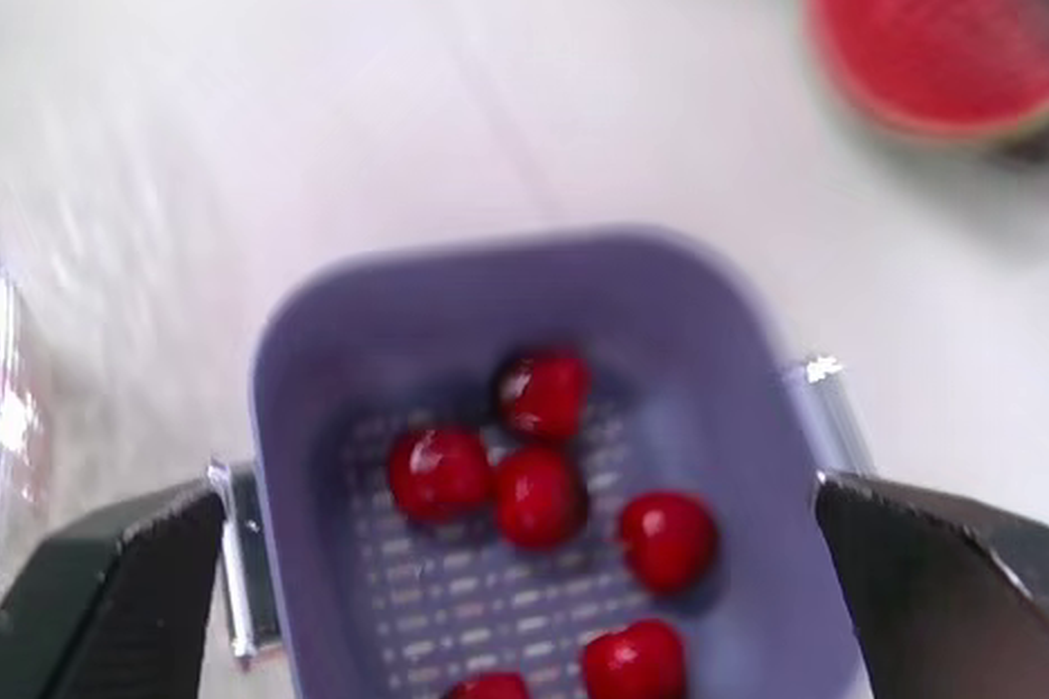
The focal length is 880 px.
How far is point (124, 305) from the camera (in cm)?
27.5
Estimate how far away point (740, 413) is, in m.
0.249
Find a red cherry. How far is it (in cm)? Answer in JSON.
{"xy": [664, 529], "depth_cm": 25.4}
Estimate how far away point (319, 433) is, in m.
0.257
